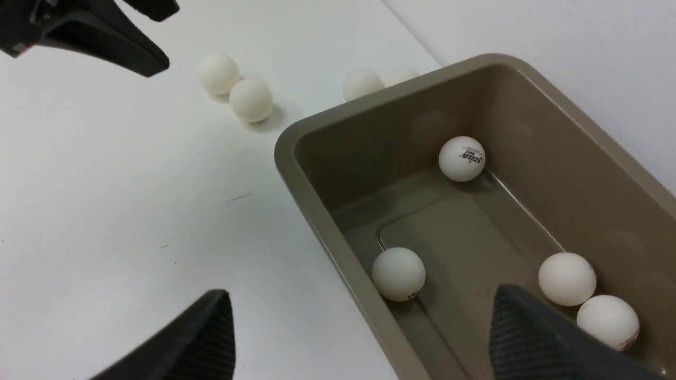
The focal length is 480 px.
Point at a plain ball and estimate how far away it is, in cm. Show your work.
Position in the image: (397, 271)
Endpoints: (386, 250), (410, 298)
Size in the image = √((410 − 386)² + (298 − 250)²) = 54 px
Actual size ≈ 4.1 cm
Depth = focal length × actual size / size in the image = 480 × 4.1 / 54 = 36.4 cm
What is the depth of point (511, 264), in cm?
40.5
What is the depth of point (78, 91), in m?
0.52
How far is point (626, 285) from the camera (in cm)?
38.0
